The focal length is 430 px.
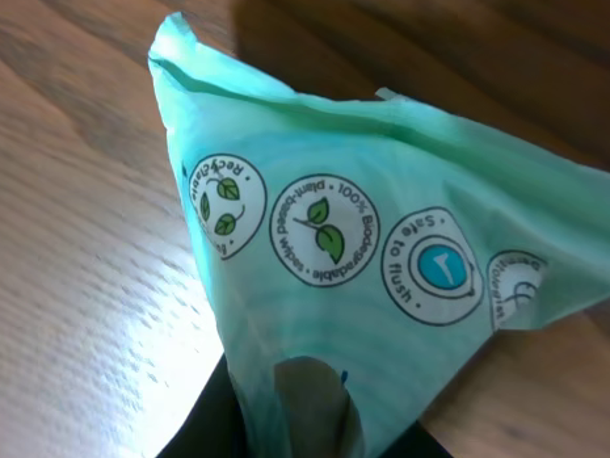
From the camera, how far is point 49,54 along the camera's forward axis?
0.306 feet

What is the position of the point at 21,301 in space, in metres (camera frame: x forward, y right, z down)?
(0.109, -0.075, 0.019)

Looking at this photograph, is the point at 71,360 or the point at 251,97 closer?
the point at 251,97

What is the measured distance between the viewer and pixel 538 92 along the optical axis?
8.6 cm

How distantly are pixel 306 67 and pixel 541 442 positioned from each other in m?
0.10

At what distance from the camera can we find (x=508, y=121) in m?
0.09

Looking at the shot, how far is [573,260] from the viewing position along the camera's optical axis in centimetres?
8.9

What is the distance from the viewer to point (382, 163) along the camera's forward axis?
8.4 cm

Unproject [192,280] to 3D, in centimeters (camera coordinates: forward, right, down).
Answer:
(10.3, -2.8, 1.3)

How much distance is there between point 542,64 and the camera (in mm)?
85

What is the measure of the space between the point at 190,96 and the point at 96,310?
61mm

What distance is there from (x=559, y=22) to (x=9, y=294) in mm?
142

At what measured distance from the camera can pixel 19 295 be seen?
0.11 m

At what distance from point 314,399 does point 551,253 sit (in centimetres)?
5.7

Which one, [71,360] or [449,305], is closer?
[449,305]

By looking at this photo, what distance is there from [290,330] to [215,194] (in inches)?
1.11

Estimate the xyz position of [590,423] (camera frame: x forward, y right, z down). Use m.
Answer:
(0.101, 0.066, 0.045)

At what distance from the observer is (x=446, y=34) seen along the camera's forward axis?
8.5 cm

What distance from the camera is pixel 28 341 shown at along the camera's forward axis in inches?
4.42

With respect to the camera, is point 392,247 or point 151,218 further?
point 151,218

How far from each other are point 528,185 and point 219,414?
72 mm
